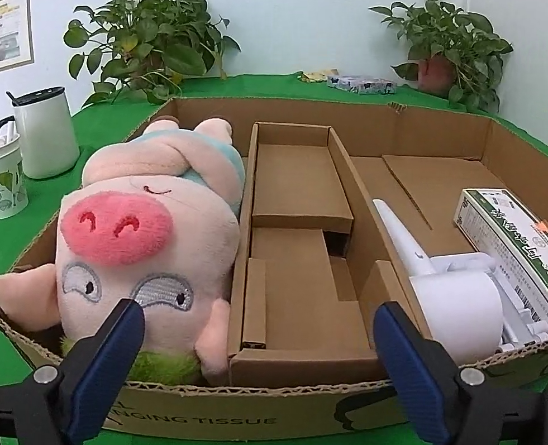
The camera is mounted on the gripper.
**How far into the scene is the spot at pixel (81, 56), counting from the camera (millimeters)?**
approximately 763 millimeters

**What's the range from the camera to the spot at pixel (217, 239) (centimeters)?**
approximately 14.7 centimeters

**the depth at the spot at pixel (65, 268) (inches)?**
approximately 5.1 inches

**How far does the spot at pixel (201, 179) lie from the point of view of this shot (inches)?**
approximately 7.3 inches

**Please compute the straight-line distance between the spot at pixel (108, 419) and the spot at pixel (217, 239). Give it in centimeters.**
approximately 9.9 centimeters

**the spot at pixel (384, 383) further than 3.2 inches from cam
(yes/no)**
yes

